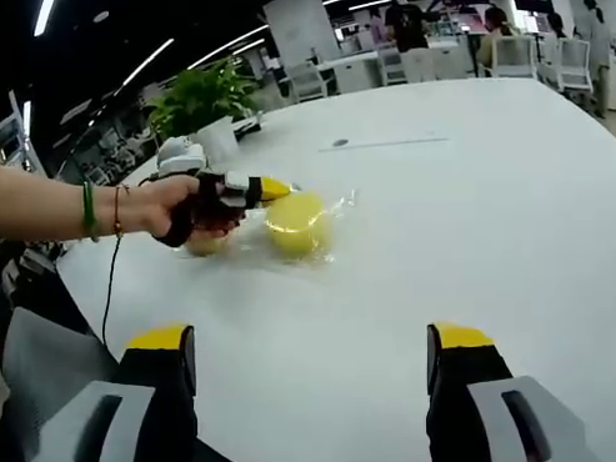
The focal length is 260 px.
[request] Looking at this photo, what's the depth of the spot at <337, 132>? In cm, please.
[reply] 65.1 cm
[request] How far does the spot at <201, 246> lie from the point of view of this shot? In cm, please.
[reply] 42.1 cm
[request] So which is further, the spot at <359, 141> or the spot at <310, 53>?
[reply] the spot at <310, 53>
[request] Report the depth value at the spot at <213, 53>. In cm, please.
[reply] 442.2 cm
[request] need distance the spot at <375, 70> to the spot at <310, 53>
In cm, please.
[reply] 281.8 cm
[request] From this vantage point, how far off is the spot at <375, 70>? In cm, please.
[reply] 272.7 cm
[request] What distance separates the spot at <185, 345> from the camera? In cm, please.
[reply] 8.8 cm
